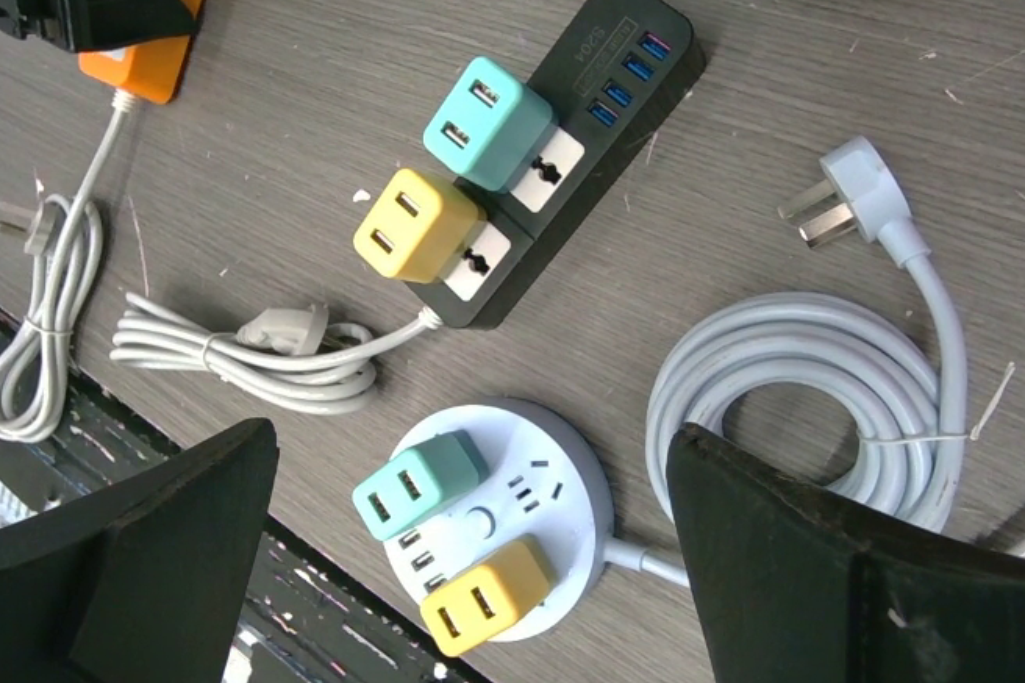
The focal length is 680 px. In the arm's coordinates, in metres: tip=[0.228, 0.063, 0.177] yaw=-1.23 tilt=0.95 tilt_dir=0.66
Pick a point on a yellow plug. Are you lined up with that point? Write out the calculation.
Yellow plug: at (480, 604)
Going straight down, the gripper lands at: (625, 396)
Gap right in the picture ≈ -0.041 m
Gap up in the picture ≈ -0.076 m
Picture right, in the arm's axes = (cos(yaw), sin(yaw)) = (cos(-1.23), sin(-1.23)) = (0.334, -0.942)
Picture up, in the arm's axes = (-sin(yaw), cos(yaw)) = (0.942, 0.334)
Move = gap right × picture right + gap up × picture up = -0.041 × (0.334, -0.942) + (-0.076) × (0.942, 0.334) = (-0.085, 0.013) m
Target = tip + move = (0.228, 0.063) + (-0.085, 0.013) = (0.143, 0.076) m
Distance to move = √((-0.085)² + 0.013²) = 0.086 m
Lined up (within 0.02 m)? 0.086 ≥ 0.02, so no
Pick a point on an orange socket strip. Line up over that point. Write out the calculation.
Orange socket strip: at (139, 67)
Going straight down, the gripper lands at: (625, 396)
Gap right in the picture ≈ -0.273 m
Gap up in the picture ≈ 0.187 m
Picture right, in the arm's axes = (cos(yaw), sin(yaw)) = (cos(-1.23), sin(-1.23)) = (0.334, -0.942)
Picture up, in the arm's axes = (-sin(yaw), cos(yaw)) = (0.942, 0.334)
Move = gap right × picture right + gap up × picture up = -0.273 × (0.334, -0.942) + 0.187 × (0.942, 0.334) = (0.085, 0.320) m
Target = tip + move = (0.228, 0.063) + (0.085, 0.320) = (0.313, 0.383) m
Distance to move = √(0.085² + 0.320²) = 0.331 m
Lined up already (within 0.02 m)? 0.331 ≥ 0.02, so no
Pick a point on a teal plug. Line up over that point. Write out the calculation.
Teal plug: at (489, 125)
Going straight down, the gripper lands at: (625, 396)
Gap right in the picture ≈ -0.031 m
Gap up in the picture ≈ 0.101 m
Picture right, in the arm's axes = (cos(yaw), sin(yaw)) = (cos(-1.23), sin(-1.23)) = (0.334, -0.942)
Picture up, in the arm's axes = (-sin(yaw), cos(yaw)) = (0.942, 0.334)
Move = gap right × picture right + gap up × picture up = -0.031 × (0.334, -0.942) + 0.101 × (0.942, 0.334) = (0.085, 0.063) m
Target = tip + move = (0.228, 0.063) + (0.085, 0.063) = (0.313, 0.126) m
Distance to move = √(0.085² + 0.063²) = 0.106 m
Lined up already (within 0.02 m)? 0.106 ≥ 0.02, so no
